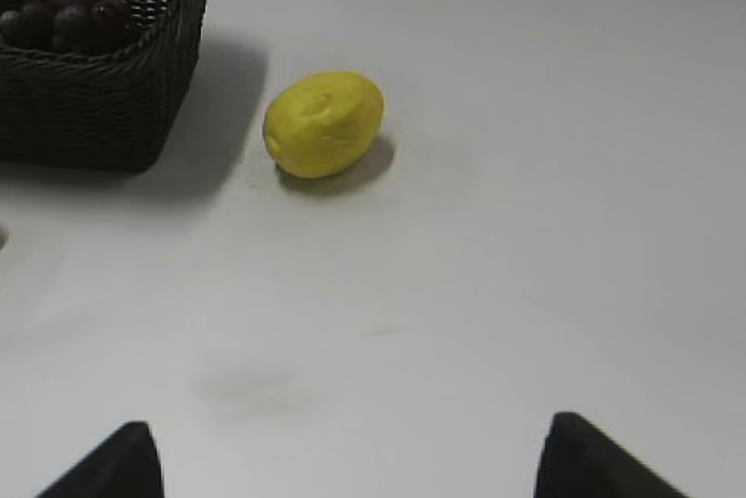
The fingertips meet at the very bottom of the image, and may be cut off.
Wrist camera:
How far from the tips of my gripper is the basket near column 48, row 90 in centimetres? Estimated at 36.0 cm.
Figure out the distance from the fingertips to the lemon. Answer in centimetres. My estimate: 35.0 cm.
